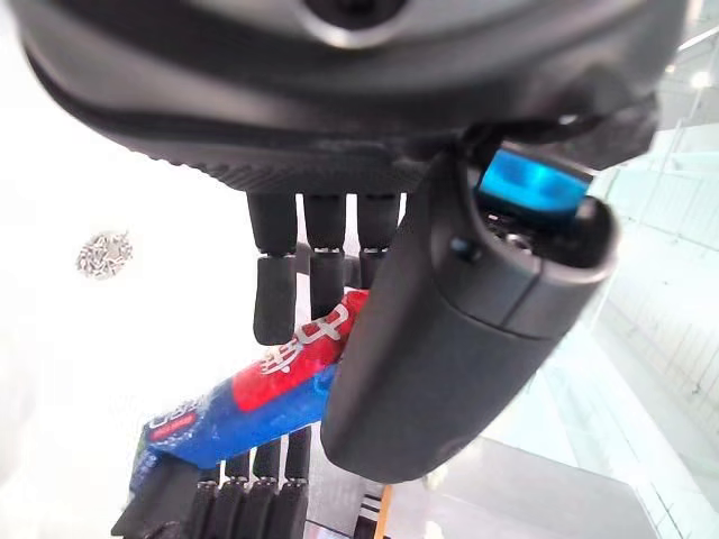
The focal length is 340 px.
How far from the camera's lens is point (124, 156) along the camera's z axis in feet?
1.257

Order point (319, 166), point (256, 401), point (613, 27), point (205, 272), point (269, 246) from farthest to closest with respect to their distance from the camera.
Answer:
1. point (205, 272)
2. point (269, 246)
3. point (256, 401)
4. point (319, 166)
5. point (613, 27)

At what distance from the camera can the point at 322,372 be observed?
0.345 ft

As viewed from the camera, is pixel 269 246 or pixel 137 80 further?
pixel 269 246

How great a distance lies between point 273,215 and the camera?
5.21 inches

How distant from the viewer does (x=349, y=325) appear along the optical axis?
112 millimetres

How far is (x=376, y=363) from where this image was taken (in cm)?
6.9

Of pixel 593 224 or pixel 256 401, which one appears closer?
pixel 593 224

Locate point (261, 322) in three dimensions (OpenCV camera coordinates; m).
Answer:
(-0.046, 0.019, 0.153)

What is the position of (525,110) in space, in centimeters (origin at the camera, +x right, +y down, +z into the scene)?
(2.3, -2.4, 4.9)

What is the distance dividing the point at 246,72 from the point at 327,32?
0.042ft

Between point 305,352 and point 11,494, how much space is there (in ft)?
1.157

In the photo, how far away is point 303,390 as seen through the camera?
0.105 meters

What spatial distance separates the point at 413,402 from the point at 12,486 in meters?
0.397

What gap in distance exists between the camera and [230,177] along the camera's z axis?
7.8 cm

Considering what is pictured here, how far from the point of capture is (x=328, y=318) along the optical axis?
0.380 ft

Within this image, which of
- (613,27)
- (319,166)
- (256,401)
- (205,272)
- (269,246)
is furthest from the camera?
(205,272)

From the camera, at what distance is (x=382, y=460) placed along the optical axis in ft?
0.265

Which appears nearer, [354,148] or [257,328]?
[354,148]

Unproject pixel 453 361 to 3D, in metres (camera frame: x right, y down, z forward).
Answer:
(0.016, 0.014, 0.060)

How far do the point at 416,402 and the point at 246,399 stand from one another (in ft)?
0.222

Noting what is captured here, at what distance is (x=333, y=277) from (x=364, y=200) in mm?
39
